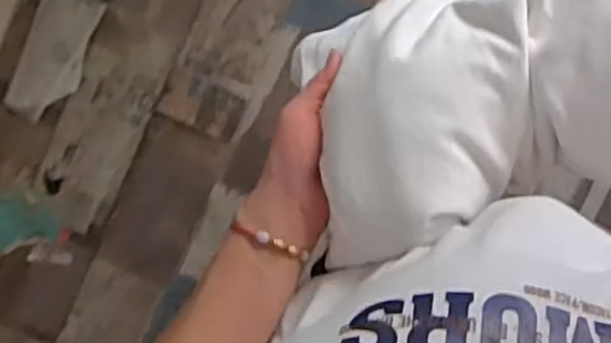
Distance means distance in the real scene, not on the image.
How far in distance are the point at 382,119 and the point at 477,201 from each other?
0.092 metres

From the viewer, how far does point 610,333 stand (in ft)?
0.921

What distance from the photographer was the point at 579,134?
1.650 feet

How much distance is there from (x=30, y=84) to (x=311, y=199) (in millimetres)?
1201

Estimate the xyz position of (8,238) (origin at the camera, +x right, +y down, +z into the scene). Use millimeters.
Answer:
(-590, 134, 1649)

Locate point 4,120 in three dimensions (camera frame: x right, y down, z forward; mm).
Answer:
(-587, -104, 1612)

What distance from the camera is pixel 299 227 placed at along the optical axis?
1.720 ft

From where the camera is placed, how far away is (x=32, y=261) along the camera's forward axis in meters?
1.638

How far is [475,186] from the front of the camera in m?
0.512

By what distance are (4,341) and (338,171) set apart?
53.86 inches

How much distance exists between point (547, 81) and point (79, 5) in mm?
1235

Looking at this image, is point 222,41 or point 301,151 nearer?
point 301,151

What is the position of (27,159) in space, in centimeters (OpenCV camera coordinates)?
(-54.7, -2.7, 162.7)

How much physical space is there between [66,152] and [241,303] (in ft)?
3.920

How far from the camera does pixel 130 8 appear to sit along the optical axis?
153.7 centimetres

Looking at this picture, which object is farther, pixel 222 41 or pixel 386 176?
pixel 222 41

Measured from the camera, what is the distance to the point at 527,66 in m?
0.505

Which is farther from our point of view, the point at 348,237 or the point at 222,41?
the point at 222,41

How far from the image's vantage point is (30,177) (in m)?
1.632

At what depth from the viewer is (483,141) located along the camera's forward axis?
1.683 feet

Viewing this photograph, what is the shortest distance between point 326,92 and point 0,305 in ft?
4.371
